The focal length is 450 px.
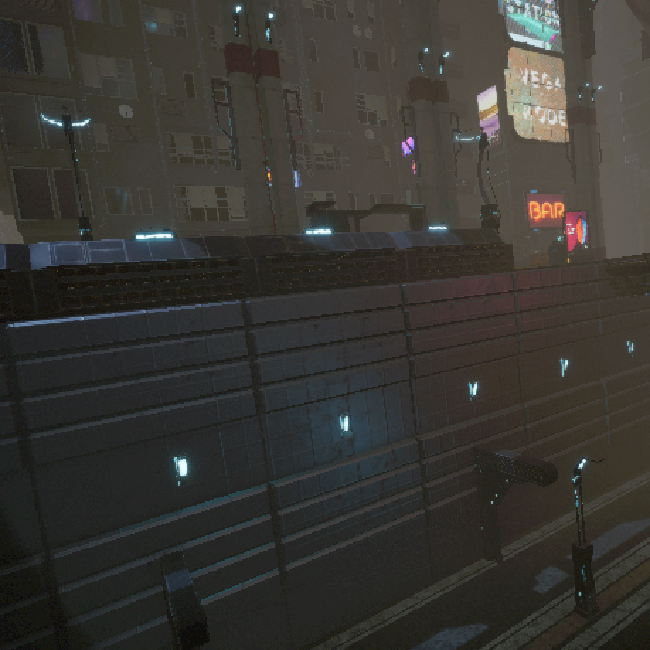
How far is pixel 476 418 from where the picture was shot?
18.8 m

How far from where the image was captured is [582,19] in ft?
92.0

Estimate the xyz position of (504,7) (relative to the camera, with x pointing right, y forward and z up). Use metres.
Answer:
(13.41, 33.40, 23.35)

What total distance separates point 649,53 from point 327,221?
28.2 m

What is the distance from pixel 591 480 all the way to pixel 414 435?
11.7m

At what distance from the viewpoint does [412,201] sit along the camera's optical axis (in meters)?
29.5

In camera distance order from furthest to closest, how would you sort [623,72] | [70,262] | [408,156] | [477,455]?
[623,72] → [408,156] → [477,455] → [70,262]

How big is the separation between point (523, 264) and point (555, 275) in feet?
21.1

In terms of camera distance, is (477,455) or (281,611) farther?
(477,455)

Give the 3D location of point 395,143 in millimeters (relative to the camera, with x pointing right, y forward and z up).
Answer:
(4748, 29785, 11754)

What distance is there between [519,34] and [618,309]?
23.9m

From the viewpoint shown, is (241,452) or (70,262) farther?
(241,452)

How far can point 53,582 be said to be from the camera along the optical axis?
40.8ft

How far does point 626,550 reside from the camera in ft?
56.9

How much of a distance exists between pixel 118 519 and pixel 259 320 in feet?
22.4

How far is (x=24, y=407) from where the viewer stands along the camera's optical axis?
1195 cm

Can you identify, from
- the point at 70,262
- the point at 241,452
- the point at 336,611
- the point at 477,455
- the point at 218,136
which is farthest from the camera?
the point at 218,136

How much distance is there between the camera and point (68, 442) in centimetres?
1231

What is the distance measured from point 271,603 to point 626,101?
62.8m

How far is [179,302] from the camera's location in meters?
14.0

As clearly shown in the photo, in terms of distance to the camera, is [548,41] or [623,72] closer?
[548,41]

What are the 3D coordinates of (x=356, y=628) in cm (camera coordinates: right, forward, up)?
(115, 1565, -1081)

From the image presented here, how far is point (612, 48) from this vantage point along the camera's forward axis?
5505cm
